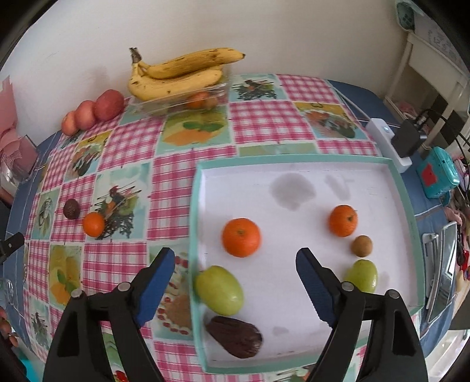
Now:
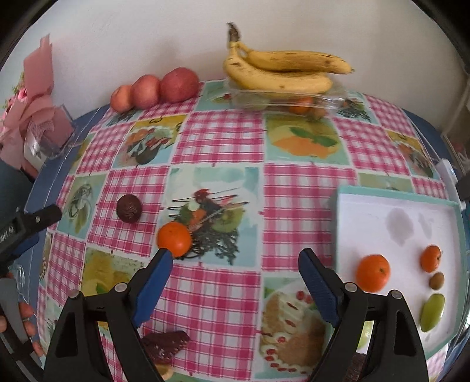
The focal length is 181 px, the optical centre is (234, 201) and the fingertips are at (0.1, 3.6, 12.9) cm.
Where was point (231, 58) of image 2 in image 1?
[132, 79]
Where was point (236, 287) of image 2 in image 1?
[131, 255]
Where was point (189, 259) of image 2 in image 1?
[105, 238]
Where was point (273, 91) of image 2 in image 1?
[163, 97]
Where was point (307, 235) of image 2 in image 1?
[182, 209]
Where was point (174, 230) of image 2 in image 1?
[90, 217]
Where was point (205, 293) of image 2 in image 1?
[114, 262]
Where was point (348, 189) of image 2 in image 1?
[208, 164]
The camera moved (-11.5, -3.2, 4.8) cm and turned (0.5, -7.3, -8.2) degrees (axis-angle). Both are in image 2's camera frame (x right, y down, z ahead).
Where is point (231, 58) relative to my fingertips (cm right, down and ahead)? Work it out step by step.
Match in image 1: (132, 79)
Lens distortion: too large to triangulate
Estimated depth ≈ 20.3 cm
Right of the camera ≈ -0.4 cm
Down from the camera ≈ -21.0 cm
From the fingertips = (right, down, depth) - fingertips = (-0.4, -21.0, 20.3) - (0.1, 3.6, 12.9) = (-0.5, -24.6, 7.4) cm
Between the fingers? no
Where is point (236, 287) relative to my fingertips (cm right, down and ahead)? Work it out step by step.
Match in image 1: (131, 255)
Lens distortion: too large to triangulate
Estimated depth ≈ 16.4 cm
Right of the camera ≈ 0.2 cm
Down from the camera ≈ 8.4 cm
From the fingertips = (right, down, depth) - fingertips = (0.2, 8.4, 16.4) - (0.1, 3.6, 12.9) = (0.1, 4.8, 3.5) cm
Between the fingers? no
